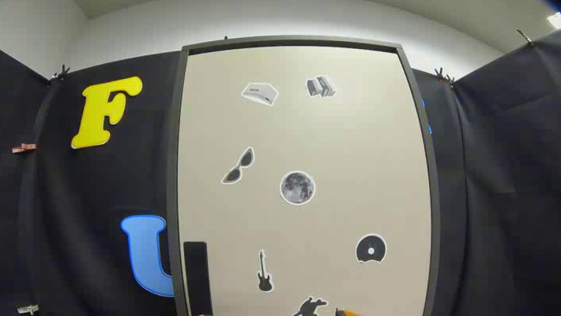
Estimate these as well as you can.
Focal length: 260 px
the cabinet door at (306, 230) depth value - 12.5in
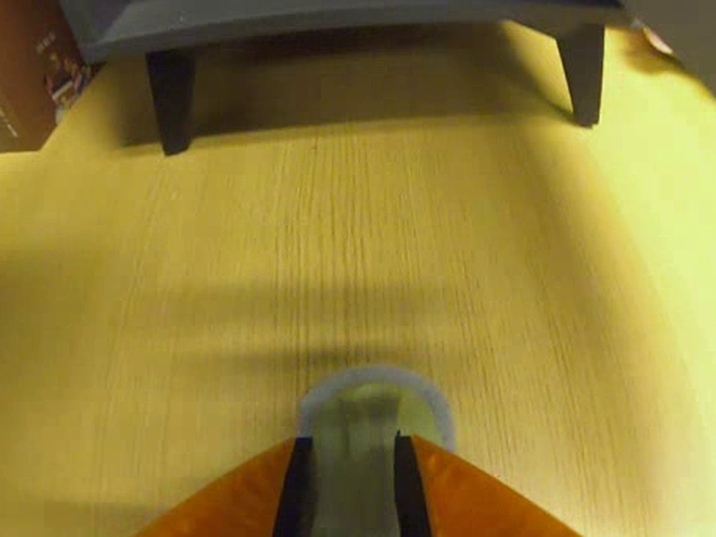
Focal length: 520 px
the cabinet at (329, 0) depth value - 11.9in
